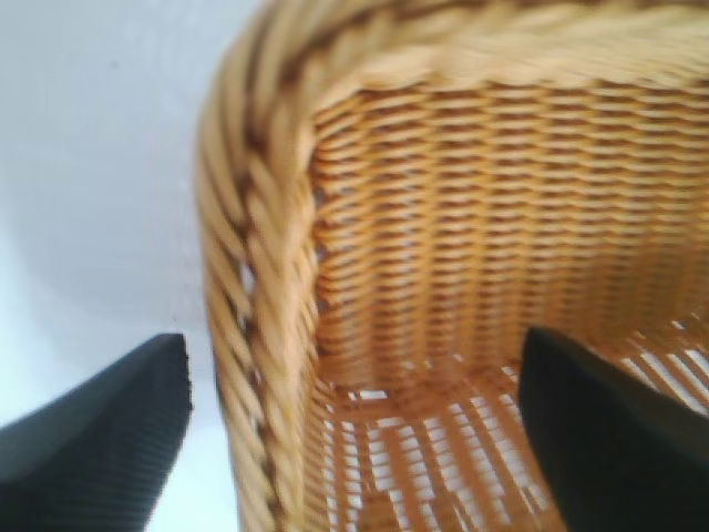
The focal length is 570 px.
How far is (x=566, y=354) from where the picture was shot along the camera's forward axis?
10.5 centimetres

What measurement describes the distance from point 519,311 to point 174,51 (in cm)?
15.7

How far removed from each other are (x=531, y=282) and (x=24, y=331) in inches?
6.96

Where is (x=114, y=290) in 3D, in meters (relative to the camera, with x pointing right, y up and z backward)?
(-0.077, -0.012, -0.179)

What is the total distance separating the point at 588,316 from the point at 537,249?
4.4cm

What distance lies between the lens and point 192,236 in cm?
18.1

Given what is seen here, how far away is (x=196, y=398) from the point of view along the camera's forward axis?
202 mm

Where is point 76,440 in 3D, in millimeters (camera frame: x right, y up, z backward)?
(-38, -26, -78)

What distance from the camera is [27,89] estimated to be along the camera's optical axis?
0.151 meters

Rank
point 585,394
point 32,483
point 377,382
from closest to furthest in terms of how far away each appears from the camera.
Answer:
1. point 32,483
2. point 585,394
3. point 377,382

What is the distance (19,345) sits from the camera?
176mm

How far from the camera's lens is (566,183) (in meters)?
0.213

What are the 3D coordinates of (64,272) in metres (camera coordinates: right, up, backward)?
(-0.089, -0.006, -0.172)

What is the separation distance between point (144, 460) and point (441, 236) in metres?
0.130

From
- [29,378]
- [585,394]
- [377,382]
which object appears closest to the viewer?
[585,394]

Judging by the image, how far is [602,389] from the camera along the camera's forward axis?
0.092m

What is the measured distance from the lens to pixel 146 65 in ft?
0.518

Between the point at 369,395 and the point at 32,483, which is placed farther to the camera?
the point at 369,395

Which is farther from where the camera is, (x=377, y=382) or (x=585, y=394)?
(x=377, y=382)

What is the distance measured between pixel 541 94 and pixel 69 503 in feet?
0.580

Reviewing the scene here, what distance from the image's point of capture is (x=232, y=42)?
16.3cm

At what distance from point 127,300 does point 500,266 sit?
5.21 inches

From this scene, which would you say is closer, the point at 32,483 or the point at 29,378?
the point at 32,483
